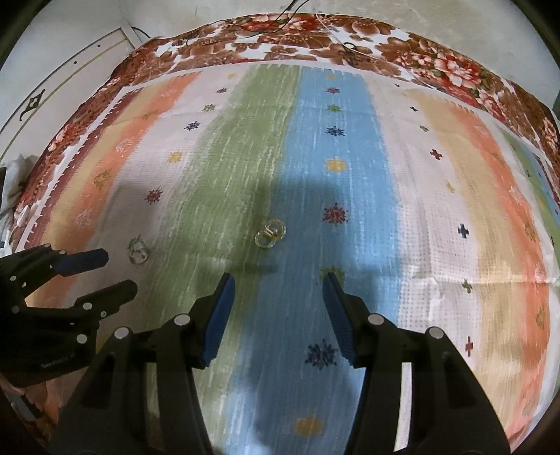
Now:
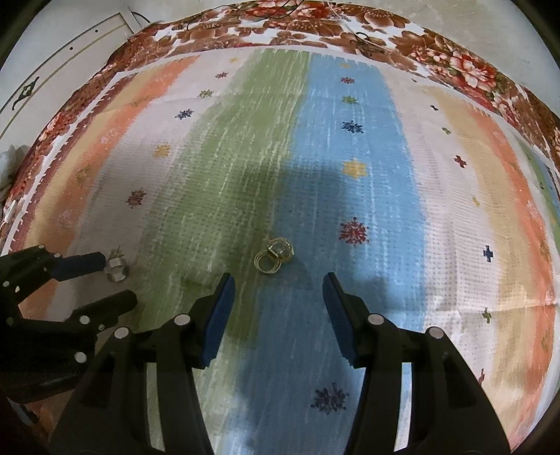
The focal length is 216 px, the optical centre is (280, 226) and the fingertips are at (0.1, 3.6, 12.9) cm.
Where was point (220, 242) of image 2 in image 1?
[227, 225]
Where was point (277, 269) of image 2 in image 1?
[273, 244]
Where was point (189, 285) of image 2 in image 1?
[201, 260]
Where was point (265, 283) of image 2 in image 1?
[263, 255]
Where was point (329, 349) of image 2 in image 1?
[318, 308]
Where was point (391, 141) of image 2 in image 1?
[369, 141]
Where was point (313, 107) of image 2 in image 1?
[302, 116]
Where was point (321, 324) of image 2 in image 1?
[310, 287]
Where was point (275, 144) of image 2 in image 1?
[270, 148]
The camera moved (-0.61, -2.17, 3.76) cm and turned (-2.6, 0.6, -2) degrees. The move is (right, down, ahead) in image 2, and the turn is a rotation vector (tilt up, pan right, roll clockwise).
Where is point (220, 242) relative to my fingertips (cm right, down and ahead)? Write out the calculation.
Match in image 1: (227, 225)
Lens distortion: small
Corrected for the turn = (227, 225) rotated by (2.6, -0.6, 2) degrees = (225, 213)
Parallax in y = 213 - 242 = -29 px
Pixels from centre = 213 - 226 = -13 px
Depth = (focal length · move down - pixels from centre · move ahead) / parallax = (216 · (-2.17) - (-13) · 3.76) / (-29) = (-468.72 - (-48.88)) / (-29) = -419.84 / (-29) = 14.5 cm
Right of the camera = (x - centre x) · depth / focal length = (220 - 280) · 14.5 / 216 = -4.0 cm
Down from the camera = (y - centre y) · depth / focal length = (242 - 226) · 14.5 / 216 = 1.1 cm
Offset = (right, down, depth) - fingertips = (-4.0, 1.1, 14.5) - (0.1, 3.6, 12.9) = (-4.1, -2.5, 1.6) cm
Would the fingertips close on that exact spot? no
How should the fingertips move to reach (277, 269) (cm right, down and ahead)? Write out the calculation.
Match in image 1: (273, 244)
Lens distortion: small
Corrected for the turn = (273, 244) rotated by (2.6, -0.6, 2) degrees = (270, 234)
Parallax in y = 234 - 269 = -35 px
Pixels from centre = 234 - 226 = 8 px
Depth = (focal length · move down - pixels from centre · move ahead) / parallax = (216 · (-2.17) - 8 · 3.76) / (-35) = (-468.72 - 30.08) / (-35) = -498.8 / (-35) = 14.3 cm
Right of the camera = (x - centre x) · depth / focal length = (277 - 280) · 14.3 / 216 = -0.2 cm
Down from the camera = (y - centre y) · depth / focal length = (269 - 226) · 14.3 / 216 = 2.8 cm
Offset = (right, down, depth) - fingertips = (-0.2, 2.8, 14.3) - (0.1, 3.6, 12.9) = (-0.3, -0.8, 1.4) cm
Would the fingertips close on that exact spot? no
